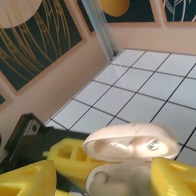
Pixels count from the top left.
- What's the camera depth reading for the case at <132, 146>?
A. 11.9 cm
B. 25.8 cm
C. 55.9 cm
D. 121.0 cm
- A
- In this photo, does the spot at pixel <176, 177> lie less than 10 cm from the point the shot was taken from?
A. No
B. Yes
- B
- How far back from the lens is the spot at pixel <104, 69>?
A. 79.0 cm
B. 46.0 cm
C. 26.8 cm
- A
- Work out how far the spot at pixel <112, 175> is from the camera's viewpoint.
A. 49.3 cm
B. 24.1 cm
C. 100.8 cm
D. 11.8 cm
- D
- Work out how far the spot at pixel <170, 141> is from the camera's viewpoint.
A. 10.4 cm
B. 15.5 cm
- A
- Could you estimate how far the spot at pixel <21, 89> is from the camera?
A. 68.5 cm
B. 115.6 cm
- A
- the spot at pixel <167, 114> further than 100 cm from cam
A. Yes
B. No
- B
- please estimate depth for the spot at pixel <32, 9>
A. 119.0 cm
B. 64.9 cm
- B
